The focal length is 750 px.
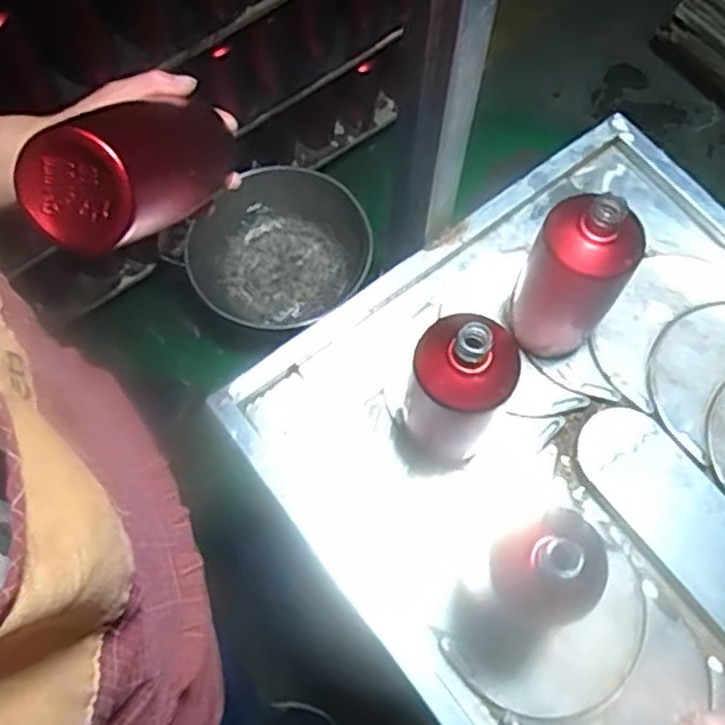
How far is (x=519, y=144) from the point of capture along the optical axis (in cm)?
172.0

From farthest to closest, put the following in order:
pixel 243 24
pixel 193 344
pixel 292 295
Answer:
1. pixel 193 344
2. pixel 292 295
3. pixel 243 24

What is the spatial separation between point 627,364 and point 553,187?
8.26 inches

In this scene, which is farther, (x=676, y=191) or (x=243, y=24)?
(x=243, y=24)

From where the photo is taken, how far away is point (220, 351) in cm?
165.7

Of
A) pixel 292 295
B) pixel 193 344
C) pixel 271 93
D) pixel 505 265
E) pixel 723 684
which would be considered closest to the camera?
pixel 723 684

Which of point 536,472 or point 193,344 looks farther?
point 193,344

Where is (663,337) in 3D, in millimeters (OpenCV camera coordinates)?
(302, -25, 752)

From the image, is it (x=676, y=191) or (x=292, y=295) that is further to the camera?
(x=292, y=295)

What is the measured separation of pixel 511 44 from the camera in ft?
5.570

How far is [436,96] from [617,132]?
1.033 ft

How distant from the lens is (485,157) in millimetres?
1751

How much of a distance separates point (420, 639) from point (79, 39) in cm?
83.3

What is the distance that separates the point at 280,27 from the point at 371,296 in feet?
2.054

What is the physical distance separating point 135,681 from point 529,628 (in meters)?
0.344

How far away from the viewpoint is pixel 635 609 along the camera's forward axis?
25.55 inches

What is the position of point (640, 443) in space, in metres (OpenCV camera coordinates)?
(0.258, 0.075, 0.694)

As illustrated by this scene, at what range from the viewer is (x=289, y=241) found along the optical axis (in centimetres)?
143.1

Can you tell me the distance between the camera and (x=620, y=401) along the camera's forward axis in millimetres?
711

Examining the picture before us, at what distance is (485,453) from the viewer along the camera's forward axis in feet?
2.352

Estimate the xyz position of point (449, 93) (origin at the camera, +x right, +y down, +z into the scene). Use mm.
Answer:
(67, -205, 571)

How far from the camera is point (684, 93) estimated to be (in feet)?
5.478

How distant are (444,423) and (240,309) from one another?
0.830 m
